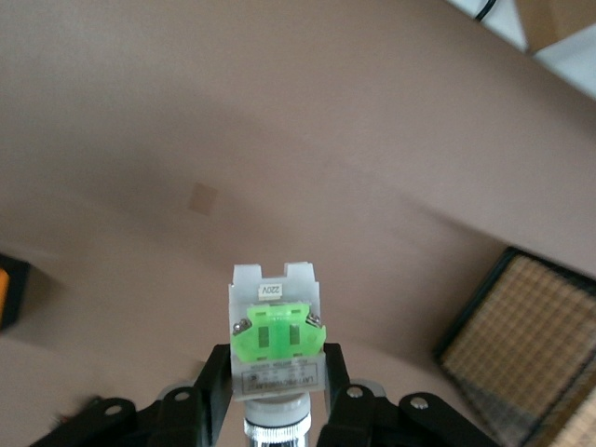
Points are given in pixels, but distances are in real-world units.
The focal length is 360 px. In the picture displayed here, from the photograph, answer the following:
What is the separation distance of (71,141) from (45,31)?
0.326 feet

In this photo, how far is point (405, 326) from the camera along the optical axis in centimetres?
40.9

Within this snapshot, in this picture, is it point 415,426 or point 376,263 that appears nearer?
point 415,426

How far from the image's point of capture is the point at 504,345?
352mm

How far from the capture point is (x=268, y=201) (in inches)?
14.70

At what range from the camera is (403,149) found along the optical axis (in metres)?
0.367

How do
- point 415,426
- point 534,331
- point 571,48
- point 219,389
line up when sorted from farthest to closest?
point 571,48, point 534,331, point 219,389, point 415,426

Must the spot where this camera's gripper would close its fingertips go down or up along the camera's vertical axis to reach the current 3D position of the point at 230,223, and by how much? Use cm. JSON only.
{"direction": "up", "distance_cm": 6.6}

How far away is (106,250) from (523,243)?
44.9 cm

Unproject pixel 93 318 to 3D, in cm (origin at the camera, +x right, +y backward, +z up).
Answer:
(-22.8, -39.3, -10.0)

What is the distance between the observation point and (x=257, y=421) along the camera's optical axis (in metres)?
0.144

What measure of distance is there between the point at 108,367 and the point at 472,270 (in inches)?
16.67

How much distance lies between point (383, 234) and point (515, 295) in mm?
151

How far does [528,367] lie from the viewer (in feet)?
1.029

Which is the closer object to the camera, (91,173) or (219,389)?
(219,389)

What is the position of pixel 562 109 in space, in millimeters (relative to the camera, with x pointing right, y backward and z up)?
(266, -364, 120)

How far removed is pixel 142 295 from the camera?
389mm

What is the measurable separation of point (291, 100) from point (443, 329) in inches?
11.93

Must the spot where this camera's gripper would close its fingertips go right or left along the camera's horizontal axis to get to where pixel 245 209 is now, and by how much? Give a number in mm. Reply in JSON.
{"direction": "left", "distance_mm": 47}

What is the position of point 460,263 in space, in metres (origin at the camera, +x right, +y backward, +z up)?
(0.175, -0.395, -0.039)

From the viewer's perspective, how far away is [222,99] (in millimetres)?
350

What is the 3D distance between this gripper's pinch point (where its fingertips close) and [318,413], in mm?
313

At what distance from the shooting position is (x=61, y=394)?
0.411m

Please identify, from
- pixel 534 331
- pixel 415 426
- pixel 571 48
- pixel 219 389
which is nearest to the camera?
pixel 415 426

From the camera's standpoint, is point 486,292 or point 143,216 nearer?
point 143,216

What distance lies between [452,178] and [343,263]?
14.4 centimetres

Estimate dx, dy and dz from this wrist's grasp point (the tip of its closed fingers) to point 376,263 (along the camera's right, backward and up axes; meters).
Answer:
(0.092, -0.227, 0.024)
